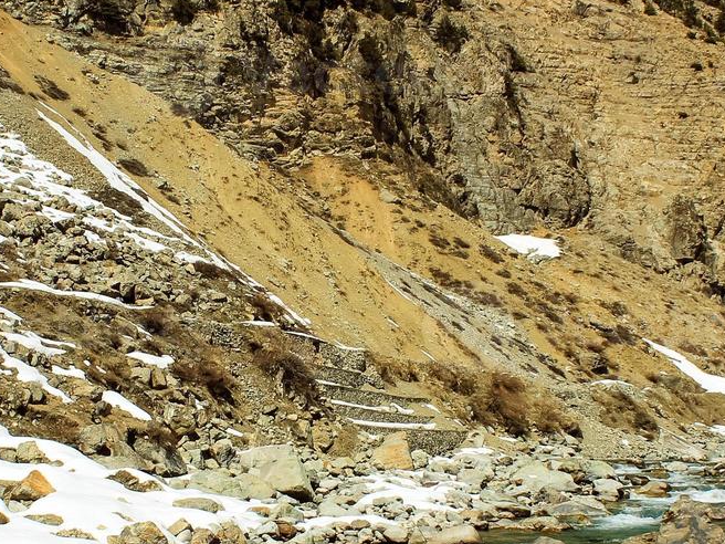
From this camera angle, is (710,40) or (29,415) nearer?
(29,415)

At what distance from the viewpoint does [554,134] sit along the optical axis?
227 feet

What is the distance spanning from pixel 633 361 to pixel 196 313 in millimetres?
27889

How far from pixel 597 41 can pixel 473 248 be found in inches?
1010

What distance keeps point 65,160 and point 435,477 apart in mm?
19641

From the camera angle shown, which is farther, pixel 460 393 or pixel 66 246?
pixel 460 393

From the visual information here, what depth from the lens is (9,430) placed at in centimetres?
2004

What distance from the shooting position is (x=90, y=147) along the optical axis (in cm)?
4136

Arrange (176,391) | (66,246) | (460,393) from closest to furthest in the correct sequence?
1. (176,391)
2. (66,246)
3. (460,393)

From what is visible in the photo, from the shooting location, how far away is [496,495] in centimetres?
2491

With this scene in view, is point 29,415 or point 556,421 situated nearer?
point 29,415

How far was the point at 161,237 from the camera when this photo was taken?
3463 centimetres

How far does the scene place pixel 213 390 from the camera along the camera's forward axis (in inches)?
1028

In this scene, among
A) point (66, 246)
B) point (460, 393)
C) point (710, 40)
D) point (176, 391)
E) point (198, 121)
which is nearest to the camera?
point (176, 391)

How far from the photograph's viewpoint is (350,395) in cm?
3158

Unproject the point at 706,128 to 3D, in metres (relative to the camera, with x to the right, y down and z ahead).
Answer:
(21.43, -8.83, 70.53)

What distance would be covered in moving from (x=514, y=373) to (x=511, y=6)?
40324mm

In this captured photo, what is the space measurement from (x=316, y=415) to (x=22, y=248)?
30.5ft

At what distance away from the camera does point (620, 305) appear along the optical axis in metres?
57.3

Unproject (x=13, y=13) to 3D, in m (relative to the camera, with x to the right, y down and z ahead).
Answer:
(-17.40, -12.85, 52.69)

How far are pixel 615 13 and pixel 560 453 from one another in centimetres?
4902

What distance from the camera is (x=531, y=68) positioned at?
72.2m

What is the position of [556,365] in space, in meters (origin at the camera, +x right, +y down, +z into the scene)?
(8.21, 4.05, 46.35)
